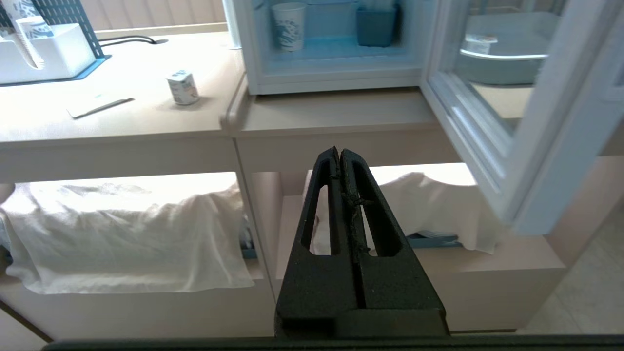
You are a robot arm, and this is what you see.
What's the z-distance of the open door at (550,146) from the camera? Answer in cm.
27.6 cm
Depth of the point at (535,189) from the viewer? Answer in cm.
30.2 cm
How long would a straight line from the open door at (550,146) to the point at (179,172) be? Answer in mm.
606 mm
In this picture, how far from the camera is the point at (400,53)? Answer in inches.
26.6 in
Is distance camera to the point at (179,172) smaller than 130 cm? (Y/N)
Y
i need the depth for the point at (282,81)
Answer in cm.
63.3 cm
